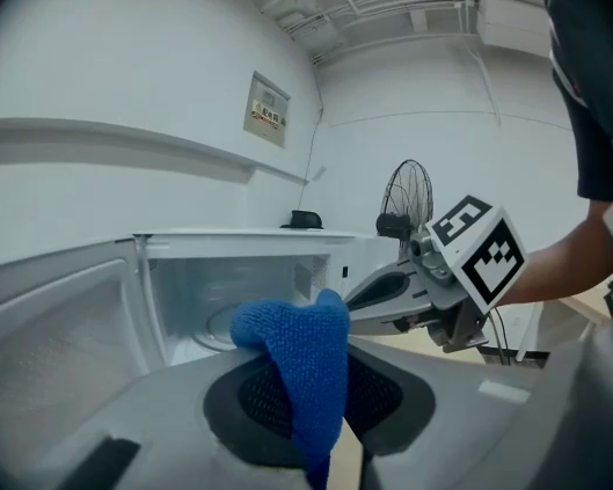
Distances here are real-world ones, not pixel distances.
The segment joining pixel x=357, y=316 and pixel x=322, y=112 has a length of 219 cm.
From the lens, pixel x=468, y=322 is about 11 cm away.
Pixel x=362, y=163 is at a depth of 153 cm.
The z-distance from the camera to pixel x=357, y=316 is 16 cm.
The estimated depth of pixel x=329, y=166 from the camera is 170 cm.
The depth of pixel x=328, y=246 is 29 cm.
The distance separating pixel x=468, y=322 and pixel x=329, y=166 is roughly 182 cm.
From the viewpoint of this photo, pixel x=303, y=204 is 180 cm away.
